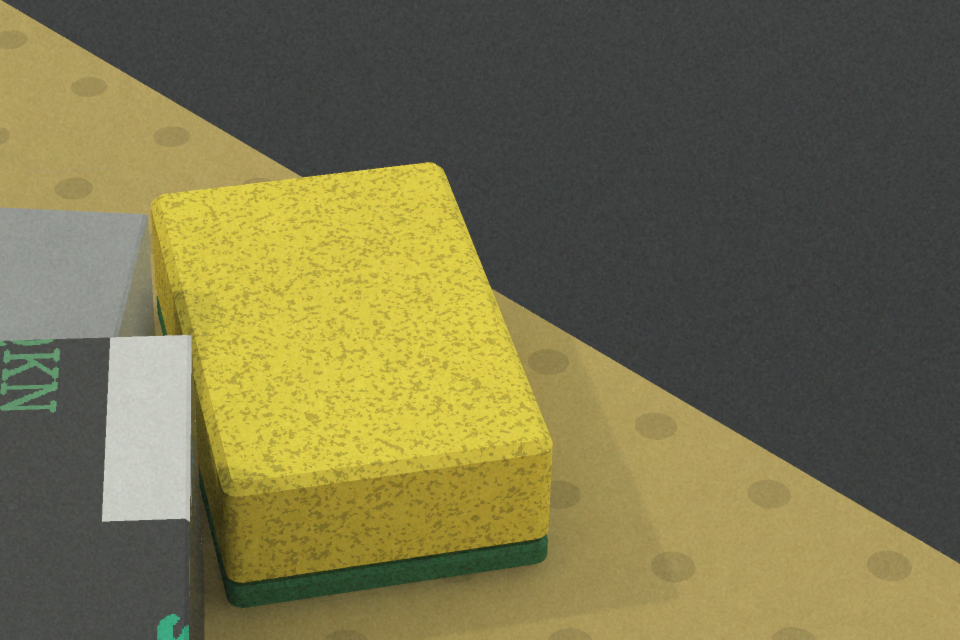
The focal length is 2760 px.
Query: checking depth order, pixel column 30, row 278 or pixel column 104, row 613 nearer the camera?
Result: Pixel column 104, row 613 is in front.
Query: What depth would a depth sensor at the camera report for pixel column 895, row 44?
Result: Roughly 247.6 centimetres.
Query: Which one's further back, the sponge at column 350, row 385 or pixel column 959, row 261?
Result: Pixel column 959, row 261 is the farther one.
Query: So how far away from us is pixel column 206, row 625 in this picture?
Result: 55.4 centimetres, roughly.
Query: i need the depth for pixel column 174, row 609
Result: Looks like 46.6 centimetres.
Query: For this image, determine the depth of pixel column 74, row 465.
Result: It's 49.4 centimetres away.
Query: Distance, pixel column 74, row 465 to the sponge at column 350, row 385?
Result: They're about 8.4 centimetres apart.
